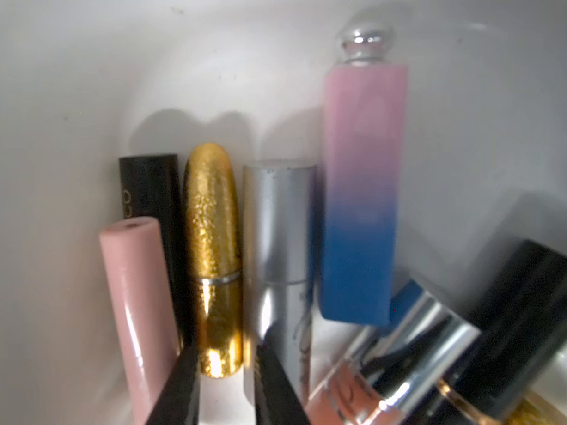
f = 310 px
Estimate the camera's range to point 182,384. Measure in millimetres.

Approximately 77 mm.

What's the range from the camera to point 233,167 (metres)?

Approximately 0.106 m.

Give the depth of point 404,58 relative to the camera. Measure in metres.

Approximately 0.094 m.

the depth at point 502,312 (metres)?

Approximately 0.104 m.

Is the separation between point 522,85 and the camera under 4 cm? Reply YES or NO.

NO.

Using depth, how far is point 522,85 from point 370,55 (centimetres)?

Approximately 4.3 cm.

